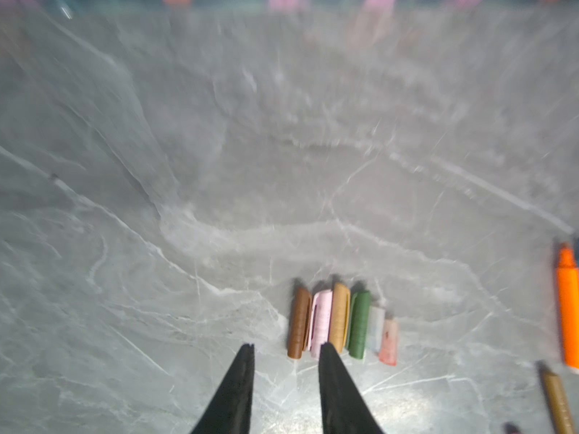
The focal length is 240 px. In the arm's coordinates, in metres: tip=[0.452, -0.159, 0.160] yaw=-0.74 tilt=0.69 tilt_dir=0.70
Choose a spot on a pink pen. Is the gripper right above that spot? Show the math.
Pink pen: at (318, 333)
Going straight down, the gripper lands at: (270, 310)
Gap right in the image ≈ 0.043 m
Gap up in the image ≈ -0.019 m
Image right, in the arm's axes = (cos(yaw), sin(yaw)) = (cos(-0.74), sin(-0.74)) = (0.738, -0.674)
Image up, in the arm's axes = (-sin(yaw), cos(yaw)) = (0.674, 0.738)
Move = gap right · image right + gap up · image up = 0.043 · (0.738, -0.674) + (-0.019) · (0.674, 0.738) = (0.019, -0.043) m
New position = tip + move = (0.452, -0.159) + (0.019, -0.043) = (0.471, -0.202) m
Distance to move = √(0.019² + (-0.043)²) = 0.047 m
Lined up (within 0.02 m)? 0.047 ≥ 0.02, so no
